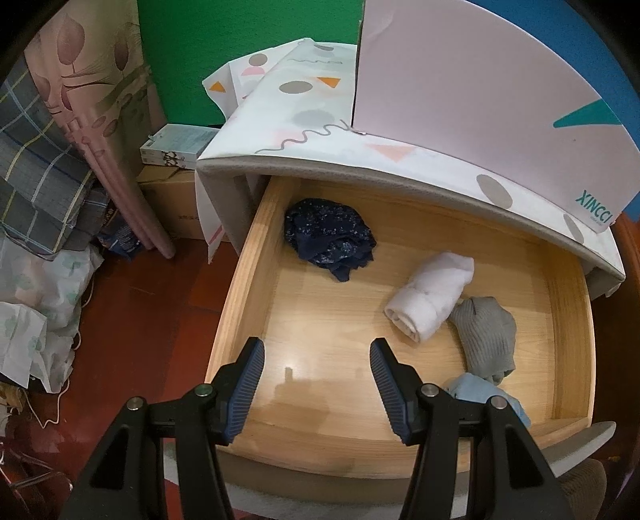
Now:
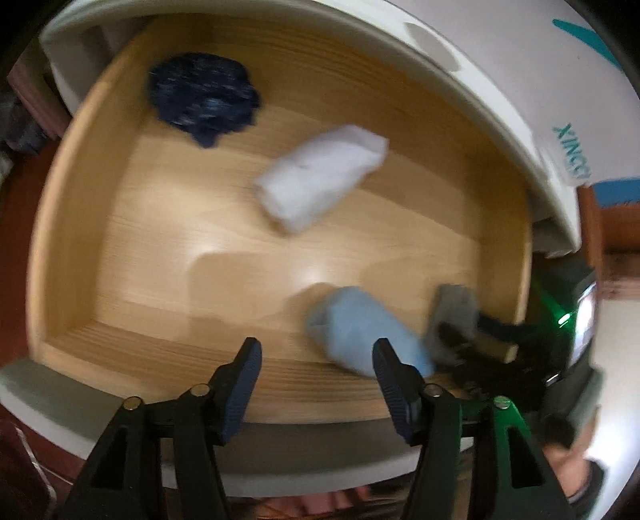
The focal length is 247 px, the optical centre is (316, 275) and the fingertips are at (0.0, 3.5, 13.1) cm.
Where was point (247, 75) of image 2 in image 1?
[362, 220]
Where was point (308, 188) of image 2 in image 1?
[431, 306]
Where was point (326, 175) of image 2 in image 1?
[441, 296]
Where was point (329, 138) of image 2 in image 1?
[437, 267]
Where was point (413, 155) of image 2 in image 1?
[489, 259]
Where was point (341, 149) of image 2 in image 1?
[447, 274]
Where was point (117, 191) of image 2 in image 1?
[270, 316]
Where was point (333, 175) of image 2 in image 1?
[446, 295]
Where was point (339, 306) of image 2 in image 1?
[459, 389]
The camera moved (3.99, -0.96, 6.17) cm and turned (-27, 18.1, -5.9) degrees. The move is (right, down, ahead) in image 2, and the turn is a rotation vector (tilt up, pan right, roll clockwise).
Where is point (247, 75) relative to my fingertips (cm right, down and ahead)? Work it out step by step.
Same point in image 1: (362, 220)
Lens distortion: too large to triangulate
Estimated depth ≈ 13.8 cm
Right of the camera ≈ -5.3 cm
Down from the camera ≈ -15.4 cm
Offset = (right, down, depth) - fingertips = (-5.3, -15.4, 13.8) - (0.0, 3.5, 13.1) = (-5.3, -18.9, 0.7) cm
Between the fingers? no
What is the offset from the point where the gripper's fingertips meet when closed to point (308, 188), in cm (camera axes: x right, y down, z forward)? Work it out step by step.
Same point in image 1: (431, 306)
Lens distortion: too large to triangulate
Estimated depth ≈ 14.1 cm
Right of the camera ≈ -0.5 cm
Down from the camera ≈ -5.2 cm
Offset = (right, down, depth) - fingertips = (-0.5, -5.2, 14.1) - (0.0, 3.5, 13.1) = (-0.5, -8.7, 1.0) cm
Between the fingers? no
